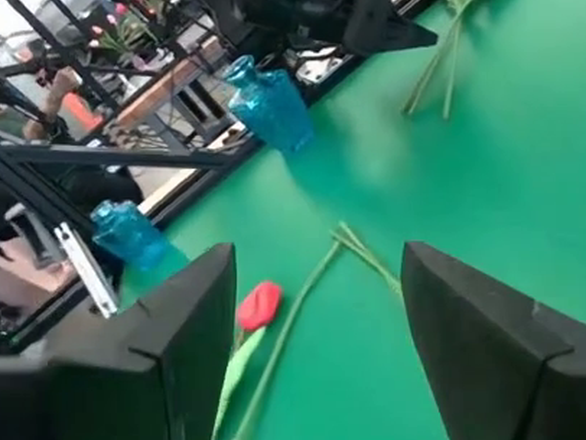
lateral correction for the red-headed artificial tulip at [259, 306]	left
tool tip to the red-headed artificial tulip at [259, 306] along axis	0.228 m
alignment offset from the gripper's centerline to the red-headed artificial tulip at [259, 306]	0.025 m to the left / 0.173 m down
